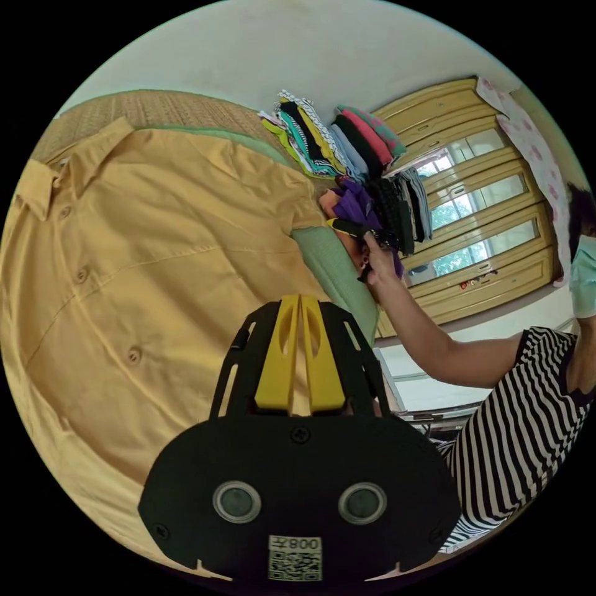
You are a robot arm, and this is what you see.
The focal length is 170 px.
Tell me the distance between the camera and the surface at column 241, row 154. Roughly is fine.
about 11 inches
Which is farther away in this picture, the surface at column 205, row 169 or the surface at column 453, row 310?
the surface at column 453, row 310
Measure the surface at column 194, row 187 to the surface at column 216, row 214, straight line. Roughly is fine.
about 2 inches
Give me the depth of the surface at column 216, row 214. Roughly is fine.
about 8 inches
Distance from the surface at column 241, row 154 to the surface at column 209, row 347? Roughly is fine.
about 15 inches
Nearer to camera: the surface at column 209, row 347, or the surface at column 194, row 187?
the surface at column 209, row 347
Please compute the straight-line distance between the surface at column 429, row 387 and the surface at column 205, row 169. Roughly is fine.
about 99 inches
Would you say the surface at column 429, row 387 lies more than 50 inches from where the camera is?
yes
